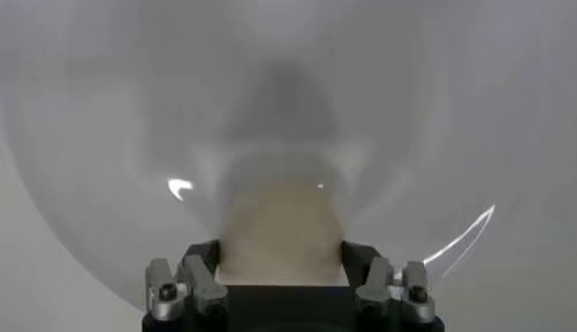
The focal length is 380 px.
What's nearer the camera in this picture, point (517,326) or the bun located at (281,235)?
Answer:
the bun located at (281,235)
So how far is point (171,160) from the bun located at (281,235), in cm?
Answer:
8.4 centimetres
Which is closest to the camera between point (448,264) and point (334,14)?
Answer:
point (334,14)
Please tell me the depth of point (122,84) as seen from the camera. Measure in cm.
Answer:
22.7 centimetres
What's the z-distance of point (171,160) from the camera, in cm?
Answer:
23.9 centimetres
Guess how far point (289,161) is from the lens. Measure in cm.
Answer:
25.2 centimetres
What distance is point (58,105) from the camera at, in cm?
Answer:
21.7 centimetres
